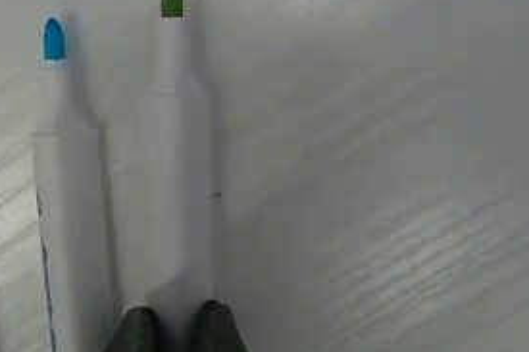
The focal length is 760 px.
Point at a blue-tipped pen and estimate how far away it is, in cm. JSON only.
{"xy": [68, 202], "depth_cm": 14.7}
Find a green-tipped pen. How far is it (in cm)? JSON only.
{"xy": [177, 145], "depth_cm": 14.6}
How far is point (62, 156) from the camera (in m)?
0.14
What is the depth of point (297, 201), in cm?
14.9
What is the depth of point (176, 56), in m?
0.14
